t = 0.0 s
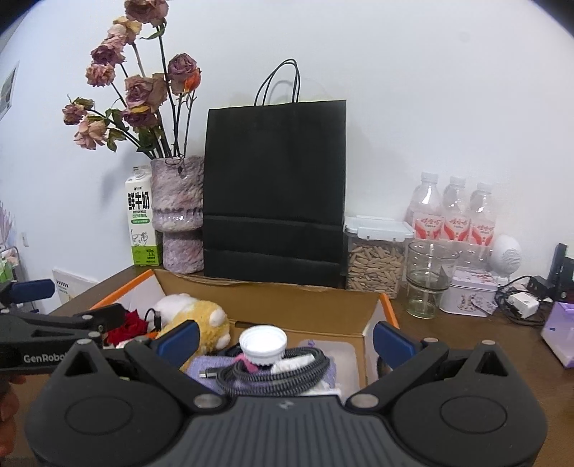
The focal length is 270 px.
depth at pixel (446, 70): 0.368m
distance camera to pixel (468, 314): 0.382m
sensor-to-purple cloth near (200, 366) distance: 0.236m
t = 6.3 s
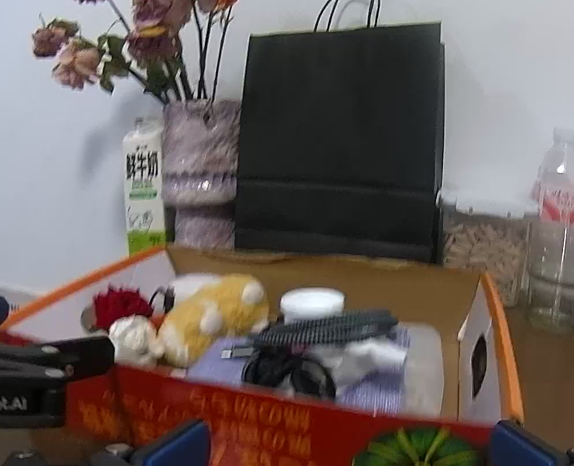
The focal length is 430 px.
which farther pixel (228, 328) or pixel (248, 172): pixel (248, 172)
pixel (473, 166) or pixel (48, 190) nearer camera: pixel (473, 166)
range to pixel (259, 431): 0.178m
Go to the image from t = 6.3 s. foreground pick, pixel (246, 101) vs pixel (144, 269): pixel (144, 269)
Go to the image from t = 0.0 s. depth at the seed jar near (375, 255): 0.424m
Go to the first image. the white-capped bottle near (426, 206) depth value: 0.434m
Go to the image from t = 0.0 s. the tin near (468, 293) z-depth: 0.375m
